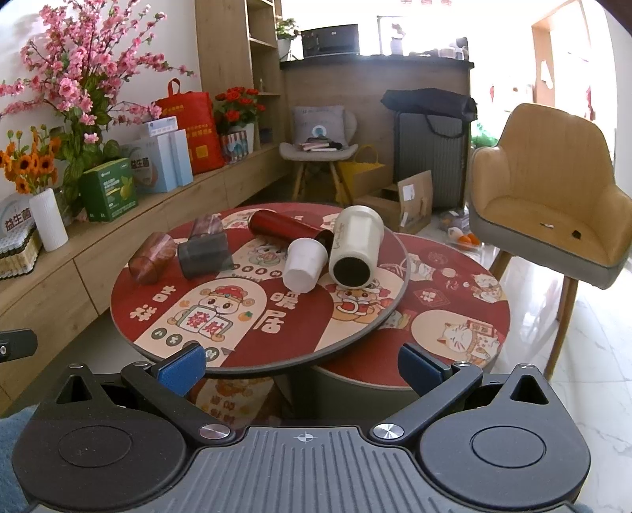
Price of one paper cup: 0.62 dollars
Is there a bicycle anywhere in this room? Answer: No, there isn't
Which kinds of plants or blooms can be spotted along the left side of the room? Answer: Pink blossoms, orange flowers, red flowers
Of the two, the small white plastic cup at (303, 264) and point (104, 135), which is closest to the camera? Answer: the small white plastic cup at (303, 264)
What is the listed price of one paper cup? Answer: 0.62 dollars
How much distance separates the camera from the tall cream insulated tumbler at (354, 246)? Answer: 16.7 in
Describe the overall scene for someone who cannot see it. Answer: A bright indoor living space is seen from behind a dark two-armed gripper. Ahead are round tables with festive decorated tops, with cups and bottles gathered on one of them. Wooden cabinetry with flowers and gift boxes runs along the left, and a tan chair stands on the pale shiny floor to the right.
